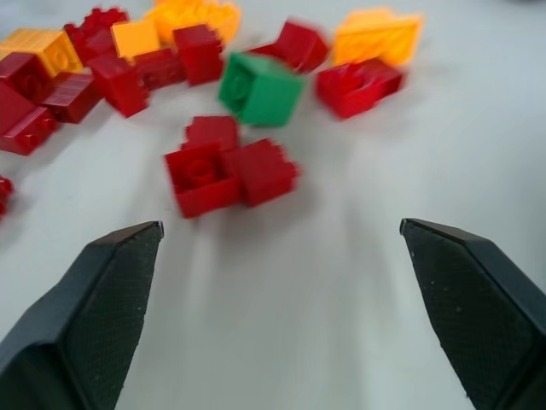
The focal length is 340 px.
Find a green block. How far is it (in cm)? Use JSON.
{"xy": [260, 91], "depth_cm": 19.4}
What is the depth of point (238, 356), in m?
0.136
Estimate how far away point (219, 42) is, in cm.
23.3
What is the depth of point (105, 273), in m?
0.067
